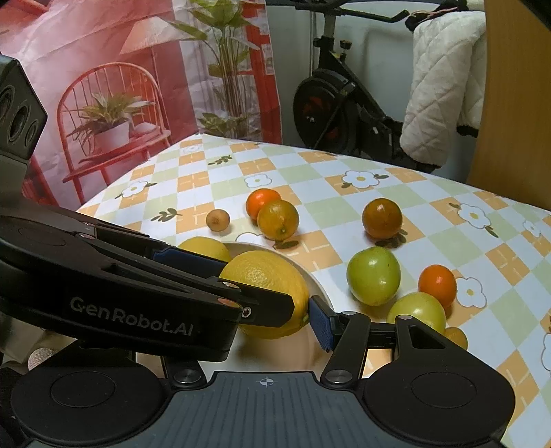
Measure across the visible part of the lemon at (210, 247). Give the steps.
Physical span ~ 3.8 cm
Opposite edges: (185, 240), (229, 253)
Span in the image = sqrt((229 - 185)**2 + (253 - 240)**2) = 46 px
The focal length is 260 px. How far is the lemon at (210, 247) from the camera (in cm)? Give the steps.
Depth = focal length * physical span / span in the image = 260 * 3.8 / 46 = 21.5 cm
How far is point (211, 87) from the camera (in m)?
0.867
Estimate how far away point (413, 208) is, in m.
0.293
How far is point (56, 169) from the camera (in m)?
0.696
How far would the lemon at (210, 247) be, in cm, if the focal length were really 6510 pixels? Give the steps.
Depth = focal length * physical span / span in the image = 6510 * 3.8 / 46 = 537.8 cm
